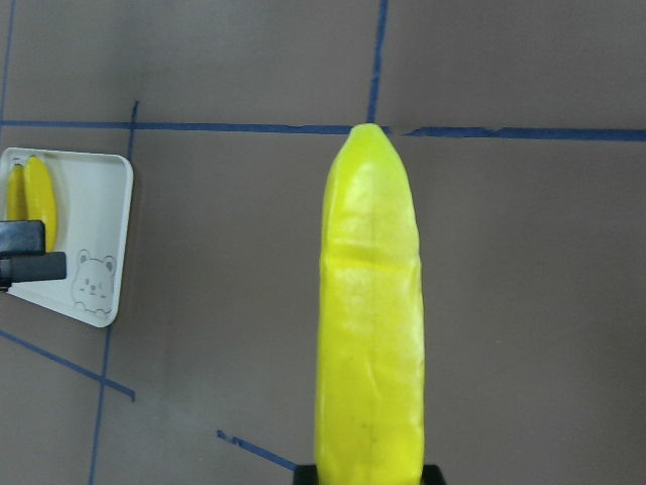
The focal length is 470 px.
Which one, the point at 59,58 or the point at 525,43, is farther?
the point at 59,58

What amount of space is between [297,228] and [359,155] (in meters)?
0.41

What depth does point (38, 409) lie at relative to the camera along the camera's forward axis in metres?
0.81

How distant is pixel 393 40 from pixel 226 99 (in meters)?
0.24

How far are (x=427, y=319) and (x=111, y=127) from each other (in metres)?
0.58

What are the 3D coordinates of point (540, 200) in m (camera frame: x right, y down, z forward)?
(0.197, -0.037, 0.425)

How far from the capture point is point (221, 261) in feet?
2.01

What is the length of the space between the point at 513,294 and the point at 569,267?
0.05m

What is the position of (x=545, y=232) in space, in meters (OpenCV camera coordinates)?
(0.200, -0.007, 0.422)

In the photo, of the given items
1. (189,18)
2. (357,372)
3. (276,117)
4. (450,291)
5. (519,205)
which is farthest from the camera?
(189,18)

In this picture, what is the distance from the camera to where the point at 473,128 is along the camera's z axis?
45.7 centimetres

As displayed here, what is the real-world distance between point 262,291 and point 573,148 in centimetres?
36.9

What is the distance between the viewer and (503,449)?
0.43 m

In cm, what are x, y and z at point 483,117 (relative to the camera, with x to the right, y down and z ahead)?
(15.5, -11.9, 45.3)

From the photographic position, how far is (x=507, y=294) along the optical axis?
1.431ft

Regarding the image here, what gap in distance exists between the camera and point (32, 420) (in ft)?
2.69

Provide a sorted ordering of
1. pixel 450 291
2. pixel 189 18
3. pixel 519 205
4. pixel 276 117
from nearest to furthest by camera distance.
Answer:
pixel 519 205, pixel 450 291, pixel 276 117, pixel 189 18

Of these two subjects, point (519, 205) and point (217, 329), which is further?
point (217, 329)

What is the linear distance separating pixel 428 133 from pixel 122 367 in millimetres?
555

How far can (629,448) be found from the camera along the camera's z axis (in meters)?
0.38

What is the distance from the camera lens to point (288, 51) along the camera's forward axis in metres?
0.57

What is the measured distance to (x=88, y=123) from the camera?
30.29 inches

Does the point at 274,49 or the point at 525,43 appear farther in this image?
the point at 274,49
